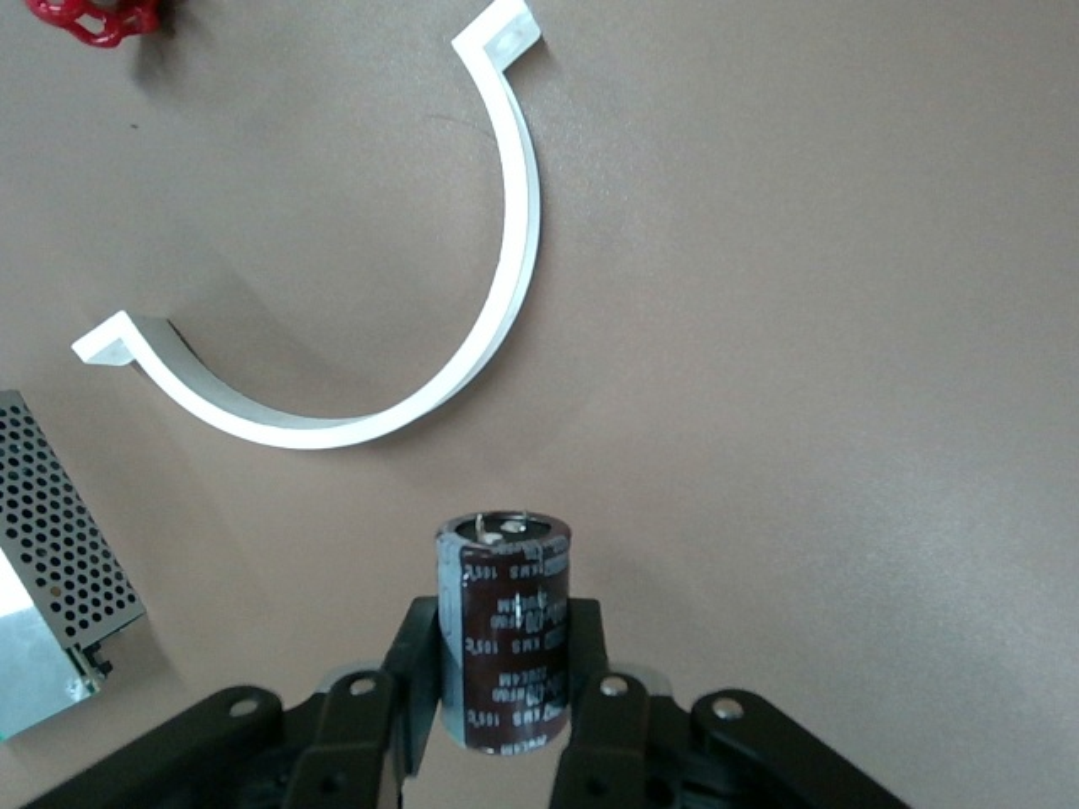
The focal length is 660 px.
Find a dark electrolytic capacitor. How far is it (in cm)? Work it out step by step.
Position in the image: (503, 560)
Opposite edges: (504, 513), (504, 754)
Span in the image = 754 - 513 = 241 px
Actual span ≈ 5.1 cm
Distance from the camera = focal length * actual span / span in the image = 660 * 5.1 / 241 = 14.0 cm
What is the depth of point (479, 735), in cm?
13.9
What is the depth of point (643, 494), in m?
0.237
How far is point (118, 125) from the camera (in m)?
0.244
